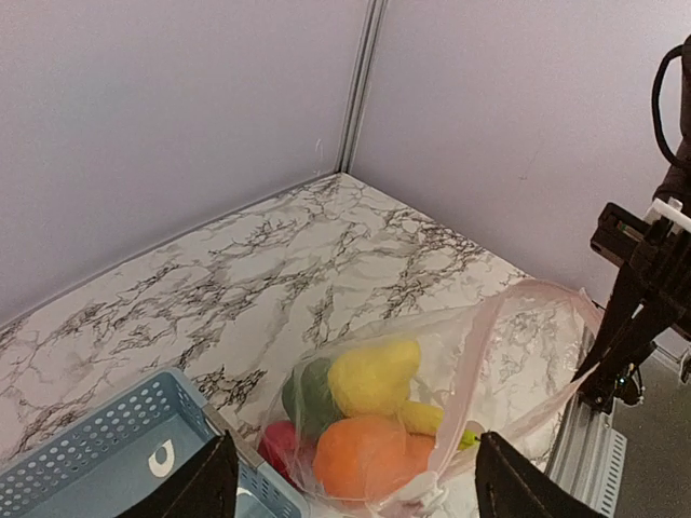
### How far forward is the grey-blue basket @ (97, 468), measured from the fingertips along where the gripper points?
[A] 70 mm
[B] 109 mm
[B]

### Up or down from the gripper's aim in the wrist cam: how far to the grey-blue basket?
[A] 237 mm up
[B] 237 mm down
[B]

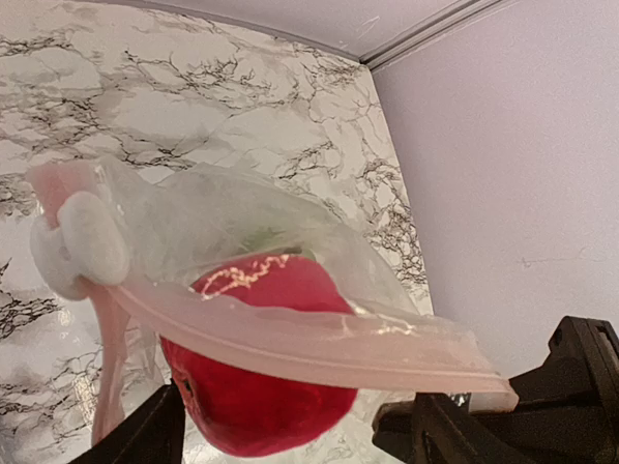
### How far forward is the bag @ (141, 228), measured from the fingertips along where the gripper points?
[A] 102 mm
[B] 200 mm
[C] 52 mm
[B]

